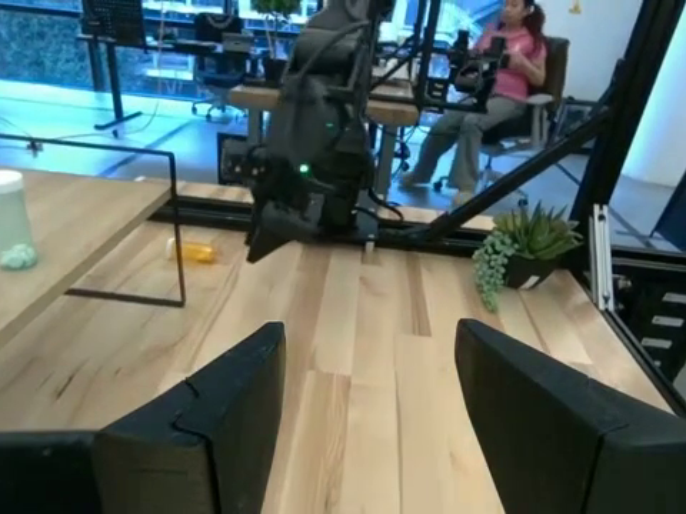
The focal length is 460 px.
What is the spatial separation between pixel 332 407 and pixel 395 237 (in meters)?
0.360

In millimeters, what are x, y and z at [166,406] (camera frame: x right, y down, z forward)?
(-25, 21, 64)

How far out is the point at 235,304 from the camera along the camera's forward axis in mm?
552

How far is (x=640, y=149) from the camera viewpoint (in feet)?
12.444

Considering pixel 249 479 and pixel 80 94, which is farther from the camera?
pixel 80 94

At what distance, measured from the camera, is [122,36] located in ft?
11.882

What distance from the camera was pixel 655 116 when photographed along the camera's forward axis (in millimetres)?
3658

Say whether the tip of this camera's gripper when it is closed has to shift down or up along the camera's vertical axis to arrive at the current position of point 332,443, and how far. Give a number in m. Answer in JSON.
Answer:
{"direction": "down", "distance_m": 0.138}

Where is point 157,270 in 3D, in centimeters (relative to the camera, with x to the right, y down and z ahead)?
(-24.4, 1.8, 60.1)

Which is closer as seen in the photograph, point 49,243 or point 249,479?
point 249,479

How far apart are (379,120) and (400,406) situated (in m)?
1.490

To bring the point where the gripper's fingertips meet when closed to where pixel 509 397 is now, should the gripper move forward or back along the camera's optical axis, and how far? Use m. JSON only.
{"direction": "back", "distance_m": 0.028}

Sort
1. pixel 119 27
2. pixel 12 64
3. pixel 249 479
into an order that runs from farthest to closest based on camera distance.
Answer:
pixel 12 64 > pixel 119 27 > pixel 249 479

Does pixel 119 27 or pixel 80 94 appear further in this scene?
pixel 80 94

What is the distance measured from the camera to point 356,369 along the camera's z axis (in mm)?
475

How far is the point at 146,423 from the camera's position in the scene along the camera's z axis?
0.194 feet

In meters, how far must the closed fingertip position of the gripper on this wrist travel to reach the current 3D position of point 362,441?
0.316

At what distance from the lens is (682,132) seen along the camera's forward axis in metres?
3.449

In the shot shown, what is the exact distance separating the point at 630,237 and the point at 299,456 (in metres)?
3.254

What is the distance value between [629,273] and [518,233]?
237 millimetres

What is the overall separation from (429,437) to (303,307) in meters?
0.223

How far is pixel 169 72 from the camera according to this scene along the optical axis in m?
3.781

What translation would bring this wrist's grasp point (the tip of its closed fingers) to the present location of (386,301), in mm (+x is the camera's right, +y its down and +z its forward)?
(48, 37, 484)

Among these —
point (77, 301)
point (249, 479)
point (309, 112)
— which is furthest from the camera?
point (77, 301)

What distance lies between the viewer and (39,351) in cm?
44.5

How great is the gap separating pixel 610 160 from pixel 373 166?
1.066ft

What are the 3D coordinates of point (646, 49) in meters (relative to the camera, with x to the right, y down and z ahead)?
(0.371, -0.255, 0.576)
